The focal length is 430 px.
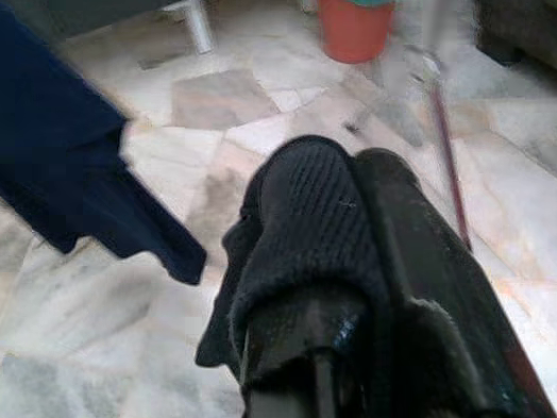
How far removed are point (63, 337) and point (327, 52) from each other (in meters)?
0.971

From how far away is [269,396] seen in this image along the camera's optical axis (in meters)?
0.080

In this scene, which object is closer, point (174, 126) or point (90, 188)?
point (90, 188)

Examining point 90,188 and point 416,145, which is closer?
point 90,188

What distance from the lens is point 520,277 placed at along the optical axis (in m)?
0.798

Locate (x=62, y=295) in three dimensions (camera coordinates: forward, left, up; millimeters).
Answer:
(868, 429, -171)

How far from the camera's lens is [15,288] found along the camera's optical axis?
2.902ft

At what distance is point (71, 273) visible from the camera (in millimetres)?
893

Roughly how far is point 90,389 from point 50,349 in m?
0.120

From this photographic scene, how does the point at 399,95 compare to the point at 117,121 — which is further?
the point at 399,95

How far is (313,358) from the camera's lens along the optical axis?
0.079 m

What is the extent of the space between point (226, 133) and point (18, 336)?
2.026 feet

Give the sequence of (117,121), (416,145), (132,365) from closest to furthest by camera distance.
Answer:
(117,121) → (132,365) → (416,145)

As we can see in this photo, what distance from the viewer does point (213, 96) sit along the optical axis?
3.846ft

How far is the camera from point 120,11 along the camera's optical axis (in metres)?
1.024

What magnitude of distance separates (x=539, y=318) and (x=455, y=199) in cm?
25.1

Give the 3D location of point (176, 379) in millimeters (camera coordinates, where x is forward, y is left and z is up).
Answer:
(753, 174, -292)

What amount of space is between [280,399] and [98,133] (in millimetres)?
348

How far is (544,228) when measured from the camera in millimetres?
847

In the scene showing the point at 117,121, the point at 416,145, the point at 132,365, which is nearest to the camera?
the point at 117,121

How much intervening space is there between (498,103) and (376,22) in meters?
0.372

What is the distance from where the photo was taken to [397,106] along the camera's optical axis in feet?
3.580

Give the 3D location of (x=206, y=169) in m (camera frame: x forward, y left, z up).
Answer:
(1.022, 0.169, 0.094)
